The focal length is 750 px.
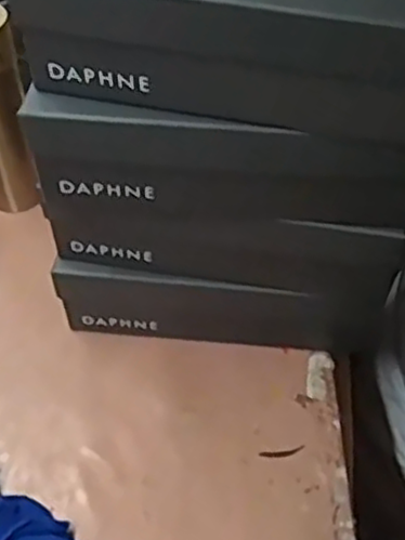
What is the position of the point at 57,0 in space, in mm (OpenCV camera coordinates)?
(-92, -171, 462)

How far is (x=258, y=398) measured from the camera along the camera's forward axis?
0.707m

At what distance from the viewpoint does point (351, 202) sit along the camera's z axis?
55.3 centimetres

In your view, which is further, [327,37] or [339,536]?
[339,536]

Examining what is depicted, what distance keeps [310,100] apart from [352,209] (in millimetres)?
116

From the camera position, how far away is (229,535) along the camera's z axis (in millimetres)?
639

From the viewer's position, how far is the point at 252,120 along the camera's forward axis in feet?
1.650

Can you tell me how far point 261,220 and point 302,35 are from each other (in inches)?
7.36

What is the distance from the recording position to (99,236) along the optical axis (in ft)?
2.138

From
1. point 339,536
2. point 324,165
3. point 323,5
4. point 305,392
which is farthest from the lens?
point 305,392

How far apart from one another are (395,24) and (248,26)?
8.9 cm

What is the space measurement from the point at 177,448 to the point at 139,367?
87 millimetres

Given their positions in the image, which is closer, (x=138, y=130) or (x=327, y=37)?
(x=327, y=37)

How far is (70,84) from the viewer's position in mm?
520

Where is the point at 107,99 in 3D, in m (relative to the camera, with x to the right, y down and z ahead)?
(-0.067, -0.120, 0.519)

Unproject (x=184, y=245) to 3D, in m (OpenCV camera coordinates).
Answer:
(-0.015, -0.022, 0.639)

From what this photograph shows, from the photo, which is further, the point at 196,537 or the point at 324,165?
the point at 196,537

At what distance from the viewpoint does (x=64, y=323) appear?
0.748 m

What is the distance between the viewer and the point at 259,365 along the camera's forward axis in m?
0.728

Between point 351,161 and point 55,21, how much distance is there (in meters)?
0.221

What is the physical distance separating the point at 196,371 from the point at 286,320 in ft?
0.323

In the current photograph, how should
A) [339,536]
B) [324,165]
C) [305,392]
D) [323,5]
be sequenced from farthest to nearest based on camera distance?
[305,392], [339,536], [324,165], [323,5]

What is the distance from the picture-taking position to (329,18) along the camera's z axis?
42.4 cm
